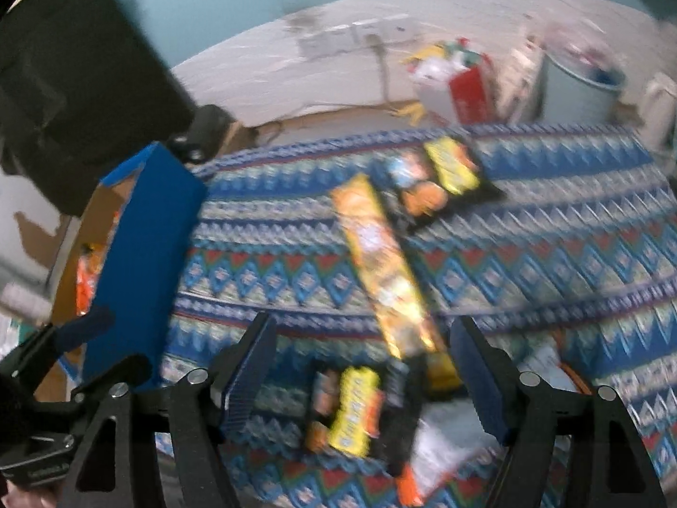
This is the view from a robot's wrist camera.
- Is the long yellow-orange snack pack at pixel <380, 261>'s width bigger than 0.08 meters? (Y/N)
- N
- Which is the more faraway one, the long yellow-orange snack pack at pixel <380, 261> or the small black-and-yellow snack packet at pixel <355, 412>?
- the long yellow-orange snack pack
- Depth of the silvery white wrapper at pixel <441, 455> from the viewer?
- 14.3 centimeters
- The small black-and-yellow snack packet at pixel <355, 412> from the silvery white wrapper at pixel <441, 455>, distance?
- 6.7 centimeters
